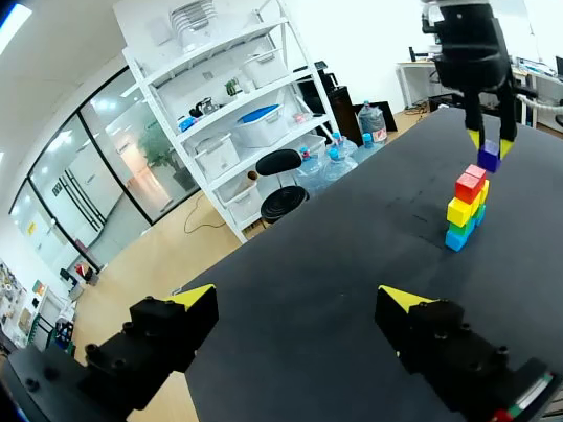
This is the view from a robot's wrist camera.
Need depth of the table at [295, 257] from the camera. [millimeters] 425 millimeters.
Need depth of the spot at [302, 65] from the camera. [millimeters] 1868 millimeters.
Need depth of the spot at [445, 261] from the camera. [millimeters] 273 millimeters.
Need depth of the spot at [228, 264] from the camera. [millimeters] 486 millimeters.
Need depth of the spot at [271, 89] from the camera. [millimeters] 1368 millimeters.
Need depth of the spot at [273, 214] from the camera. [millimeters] 1265 millimeters.
